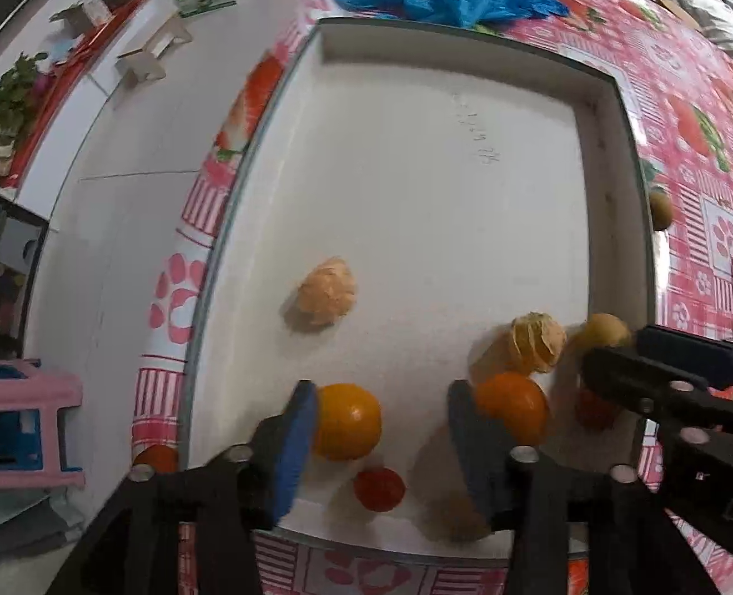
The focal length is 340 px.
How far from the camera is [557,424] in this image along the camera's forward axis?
14.9cm

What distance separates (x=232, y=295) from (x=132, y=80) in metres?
1.554

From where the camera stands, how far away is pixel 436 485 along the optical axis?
0.483 feet

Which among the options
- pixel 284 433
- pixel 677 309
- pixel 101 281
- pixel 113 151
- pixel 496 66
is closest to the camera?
pixel 284 433

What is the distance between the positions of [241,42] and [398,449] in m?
1.461

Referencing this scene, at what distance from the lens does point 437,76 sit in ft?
0.641

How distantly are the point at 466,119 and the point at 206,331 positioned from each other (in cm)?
18.9

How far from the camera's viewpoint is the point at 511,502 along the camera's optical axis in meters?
0.063

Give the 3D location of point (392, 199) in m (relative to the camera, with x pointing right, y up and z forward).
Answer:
(0.014, 0.053, 0.179)

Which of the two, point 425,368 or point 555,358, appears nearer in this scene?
point 555,358

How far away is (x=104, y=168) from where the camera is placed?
0.919m

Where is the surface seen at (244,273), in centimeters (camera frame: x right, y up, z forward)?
(-6.4, 1.2, 17.1)

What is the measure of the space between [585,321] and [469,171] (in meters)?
0.106

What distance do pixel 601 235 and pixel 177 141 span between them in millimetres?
1159

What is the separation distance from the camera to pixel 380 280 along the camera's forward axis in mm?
170

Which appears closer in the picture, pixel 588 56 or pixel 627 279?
pixel 627 279

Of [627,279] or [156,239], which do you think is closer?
[627,279]

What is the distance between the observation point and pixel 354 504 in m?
0.148

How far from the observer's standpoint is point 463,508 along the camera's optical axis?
0.426 feet

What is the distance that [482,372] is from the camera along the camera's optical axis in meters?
0.157

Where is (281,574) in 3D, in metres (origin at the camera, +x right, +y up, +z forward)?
(-0.051, -0.158, 0.144)

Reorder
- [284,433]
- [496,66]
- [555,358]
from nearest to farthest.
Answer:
[284,433] → [555,358] → [496,66]

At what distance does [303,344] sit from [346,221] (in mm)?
68
